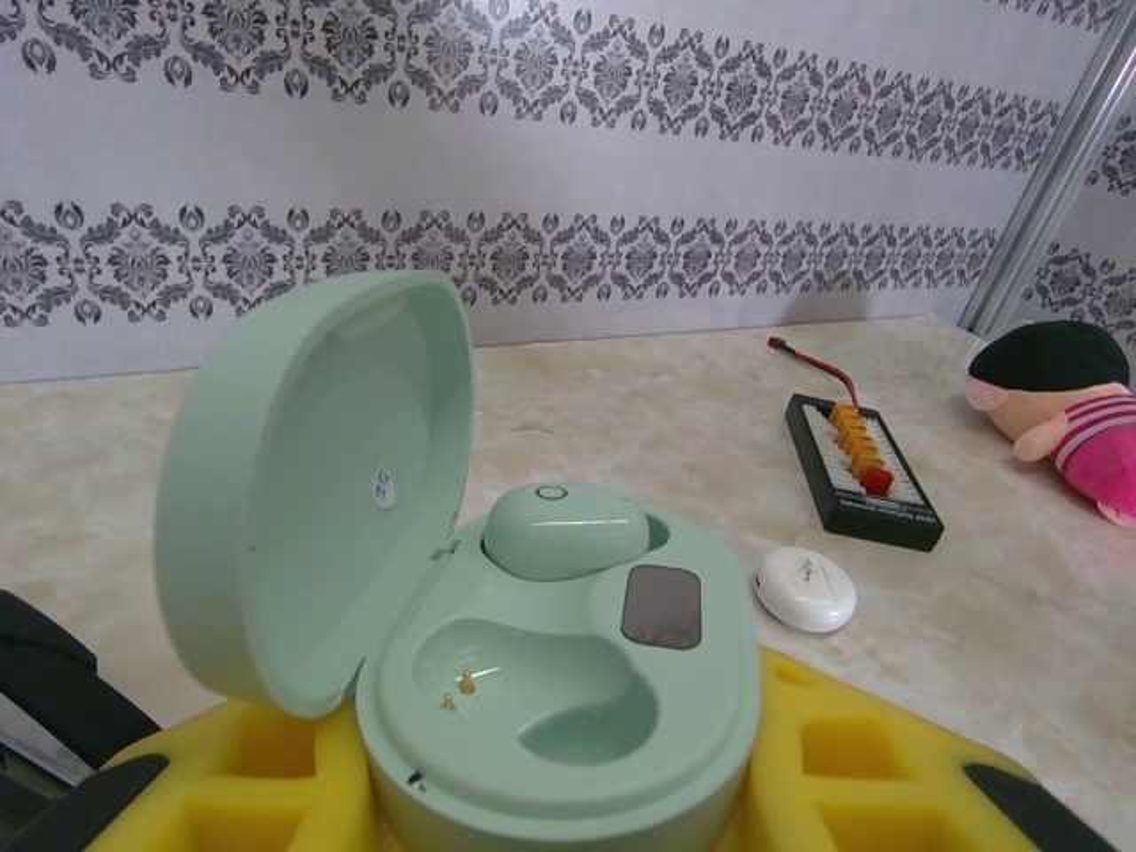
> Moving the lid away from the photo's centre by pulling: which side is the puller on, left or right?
left
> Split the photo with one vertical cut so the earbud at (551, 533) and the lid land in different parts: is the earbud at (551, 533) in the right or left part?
right
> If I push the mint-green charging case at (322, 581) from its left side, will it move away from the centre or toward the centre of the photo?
toward the centre
